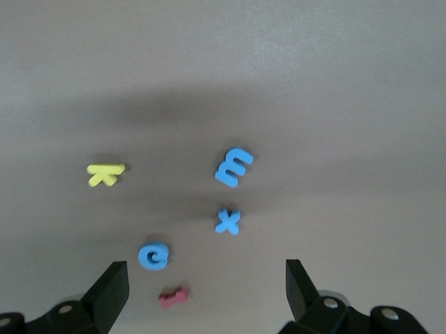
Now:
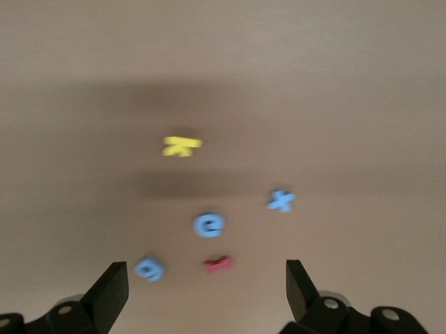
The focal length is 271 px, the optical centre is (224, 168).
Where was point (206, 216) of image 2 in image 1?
[148, 247]
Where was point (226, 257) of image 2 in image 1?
[181, 288]
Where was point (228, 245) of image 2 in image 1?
[181, 275]
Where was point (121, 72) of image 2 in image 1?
[28, 102]
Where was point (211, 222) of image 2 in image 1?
[154, 253]
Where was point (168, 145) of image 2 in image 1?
[92, 175]
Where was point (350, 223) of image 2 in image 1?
[314, 238]
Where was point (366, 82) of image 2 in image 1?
[299, 79]
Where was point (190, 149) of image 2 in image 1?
[115, 177]
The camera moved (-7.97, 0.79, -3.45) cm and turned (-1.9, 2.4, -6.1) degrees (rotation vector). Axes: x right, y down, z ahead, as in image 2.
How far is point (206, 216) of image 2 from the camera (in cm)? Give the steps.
In image 1: (148, 247)
Lens distortion: small
Without the rotation = (148, 247) rotated by (1.9, -2.4, 6.1) degrees = (129, 229)
Disparity in x = 129 − 206 = -77 px
Pixels from centre = 129 − 224 = -95 px
Depth = (focal length × move right − pixels from centre × move ahead) ÷ disparity = (271 × (-7.97) − (-95) × (-3.45)) ÷ (-77) = (-2159.87 − 327.75) ÷ (-77) = -2487.62 ÷ (-77) = 32.3 cm
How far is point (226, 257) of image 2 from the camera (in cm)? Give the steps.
In image 1: (181, 288)
Lens distortion: small
Without the rotation = (181, 288) rotated by (1.9, -2.4, 6.1) degrees = (158, 273)
Disparity in x = 158 − 226 = -68 px
Pixels from centre = 158 − 224 = -66 px
Depth = (focal length × move right − pixels from centre × move ahead) ÷ disparity = (271 × (-7.97) − (-66) × (-3.45)) ÷ (-68) = (-2159.87 − 227.7) ÷ (-68) = -2387.57 ÷ (-68) = 35.1 cm
